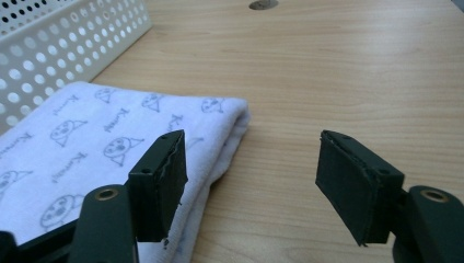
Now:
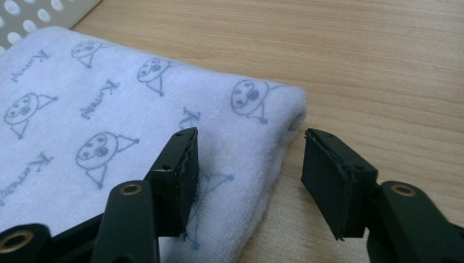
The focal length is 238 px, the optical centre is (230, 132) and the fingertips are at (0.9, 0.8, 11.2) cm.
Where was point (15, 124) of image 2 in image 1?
[59, 139]
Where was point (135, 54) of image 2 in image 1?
[139, 93]
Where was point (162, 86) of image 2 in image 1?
[158, 106]
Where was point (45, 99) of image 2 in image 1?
[78, 123]
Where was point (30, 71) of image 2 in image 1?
[66, 108]
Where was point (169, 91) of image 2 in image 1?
[163, 108]
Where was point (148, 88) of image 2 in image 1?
[149, 109]
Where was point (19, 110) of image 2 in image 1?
[60, 131]
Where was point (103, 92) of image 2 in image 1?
[119, 116]
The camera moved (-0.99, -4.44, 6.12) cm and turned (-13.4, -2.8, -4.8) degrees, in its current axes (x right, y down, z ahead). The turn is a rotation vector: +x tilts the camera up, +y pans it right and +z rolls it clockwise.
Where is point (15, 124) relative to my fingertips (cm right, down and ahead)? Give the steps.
Same point in image 1: (59, 139)
Lens distortion: small
Without the rotation = (59, 139) rotated by (13.4, 2.8, 4.8) degrees = (74, 69)
Parallax in x = 74 - 15 = 59 px
Pixels from centre = 74 - 230 = -156 px
Depth = (focal length * move right - pixels from centre * move ahead) / parallax = (238 * (-0.99) - (-156) * 6.12) / 59 = (-235.62 - (-954.72)) / 59 = 719.1 / 59 = 12.2 cm
Right of the camera = (x - centre x) * depth / focal length = (15 - 230) * 12.2 / 238 = -11.0 cm
Down from the camera = (y - centre y) * depth / focal length = (124 - 132) * 12.2 / 238 = -0.4 cm
From the fingertips = (right, down, depth) - fingertips = (-11.0, -0.4, 12.2) - (0.9, 0.8, 11.2) = (-11.9, -1.2, 1.0) cm
Between the fingers? no
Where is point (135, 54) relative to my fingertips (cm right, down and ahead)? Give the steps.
Same point in image 1: (139, 93)
Lens distortion: small
Without the rotation = (139, 93) rotated by (13.4, 2.8, 4.8) degrees = (152, 26)
Parallax in y = 26 - 54 = -28 px
Pixels from centre = 26 - 132 = -106 px
Depth = (focal length * move down - pixels from centre * move ahead) / parallax = (238 * (-4.44) - (-106) * 6.12) / (-28) = (-1056.72 - (-648.72)) / (-28) = -408 / (-28) = 14.6 cm
Right of the camera = (x - centre x) * depth / focal length = (135 - 230) * 14.6 / 238 = -5.8 cm
Down from the camera = (y - centre y) * depth / focal length = (54 - 132) * 14.6 / 238 = -4.8 cm
From the fingertips = (right, down, depth) - fingertips = (-5.8, -4.8, 14.6) - (0.9, 0.8, 11.2) = (-6.7, -5.6, 3.4) cm
Between the fingers? no
